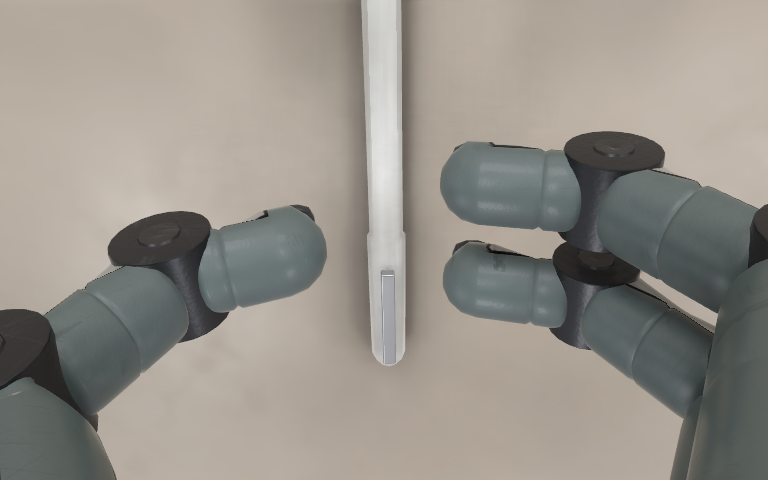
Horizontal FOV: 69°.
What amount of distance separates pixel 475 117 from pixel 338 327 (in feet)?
0.276

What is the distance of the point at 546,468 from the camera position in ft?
0.782

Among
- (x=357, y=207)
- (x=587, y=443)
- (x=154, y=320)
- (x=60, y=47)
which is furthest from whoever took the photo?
(x=587, y=443)

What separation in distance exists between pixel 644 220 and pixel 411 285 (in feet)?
0.339

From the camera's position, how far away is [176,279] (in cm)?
9.8

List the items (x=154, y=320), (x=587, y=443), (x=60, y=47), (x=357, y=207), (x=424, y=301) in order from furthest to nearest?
(x=587, y=443) → (x=424, y=301) → (x=357, y=207) → (x=60, y=47) → (x=154, y=320)

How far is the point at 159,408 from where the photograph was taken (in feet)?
0.686

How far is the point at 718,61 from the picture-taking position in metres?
0.145

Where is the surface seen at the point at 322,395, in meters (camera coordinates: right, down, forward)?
(-0.023, 0.058, 0.208)

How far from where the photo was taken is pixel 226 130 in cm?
15.0

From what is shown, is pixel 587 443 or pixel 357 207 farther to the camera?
pixel 587 443

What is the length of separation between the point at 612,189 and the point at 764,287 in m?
0.029

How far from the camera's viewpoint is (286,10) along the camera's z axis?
0.134m

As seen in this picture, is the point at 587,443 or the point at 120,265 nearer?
the point at 120,265

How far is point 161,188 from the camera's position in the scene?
159 mm

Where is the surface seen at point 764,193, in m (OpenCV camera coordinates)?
(0.113, -0.014, 0.167)

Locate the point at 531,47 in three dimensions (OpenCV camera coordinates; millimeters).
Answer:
(37, -48, 141)

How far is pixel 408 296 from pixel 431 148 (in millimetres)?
53

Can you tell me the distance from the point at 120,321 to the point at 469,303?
6.3 centimetres

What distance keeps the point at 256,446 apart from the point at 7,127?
143 mm

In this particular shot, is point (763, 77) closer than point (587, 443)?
Yes

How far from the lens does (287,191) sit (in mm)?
161

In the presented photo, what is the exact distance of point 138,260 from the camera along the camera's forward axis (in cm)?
9.6
